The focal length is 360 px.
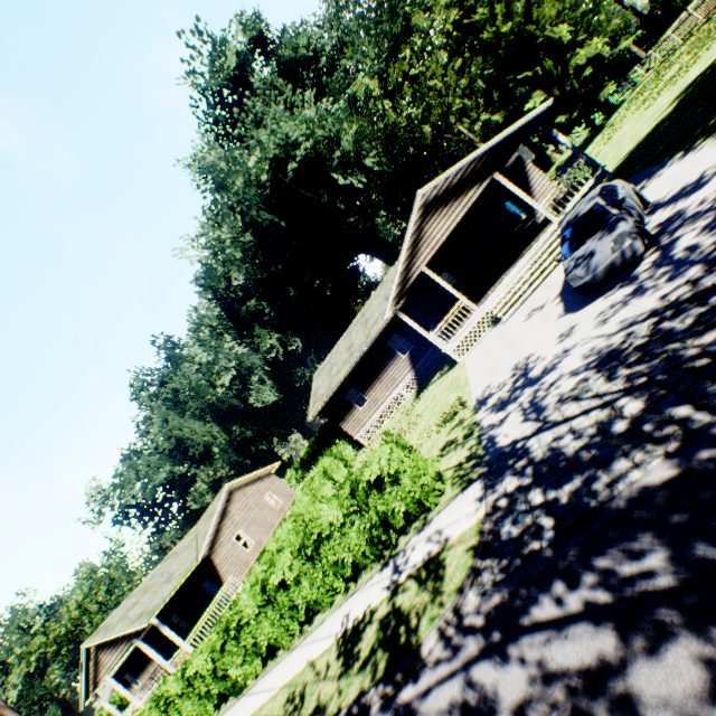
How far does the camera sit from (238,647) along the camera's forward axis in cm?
1268

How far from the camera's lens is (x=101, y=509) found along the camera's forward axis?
244 feet

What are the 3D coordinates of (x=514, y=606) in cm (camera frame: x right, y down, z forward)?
(220, 350, 504)

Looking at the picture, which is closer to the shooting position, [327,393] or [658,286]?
[658,286]

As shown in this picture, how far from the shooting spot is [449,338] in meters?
20.0

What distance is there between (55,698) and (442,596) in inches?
4401

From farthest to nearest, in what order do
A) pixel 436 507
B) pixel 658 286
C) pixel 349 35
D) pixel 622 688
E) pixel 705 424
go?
pixel 349 35 → pixel 436 507 → pixel 658 286 → pixel 705 424 → pixel 622 688

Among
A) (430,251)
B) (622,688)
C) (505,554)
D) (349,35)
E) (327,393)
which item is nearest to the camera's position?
(622,688)

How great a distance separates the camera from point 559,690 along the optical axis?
3791 millimetres

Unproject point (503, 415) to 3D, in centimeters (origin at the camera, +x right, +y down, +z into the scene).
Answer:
(392, 155, 961)

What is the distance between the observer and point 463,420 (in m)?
12.1

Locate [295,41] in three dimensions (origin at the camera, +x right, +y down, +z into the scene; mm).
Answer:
(-6363, -32388, 36688)

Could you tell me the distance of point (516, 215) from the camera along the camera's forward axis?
29.2m

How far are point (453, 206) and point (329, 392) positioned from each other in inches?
549

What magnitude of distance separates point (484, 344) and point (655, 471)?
487 inches

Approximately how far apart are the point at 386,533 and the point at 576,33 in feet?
143

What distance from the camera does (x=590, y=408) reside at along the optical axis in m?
6.52

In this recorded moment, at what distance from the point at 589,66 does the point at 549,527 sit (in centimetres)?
4179

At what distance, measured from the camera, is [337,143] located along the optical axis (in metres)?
31.0

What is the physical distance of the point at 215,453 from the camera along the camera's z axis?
197 ft

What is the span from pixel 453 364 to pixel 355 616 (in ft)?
43.8

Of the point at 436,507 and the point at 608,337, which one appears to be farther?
the point at 436,507
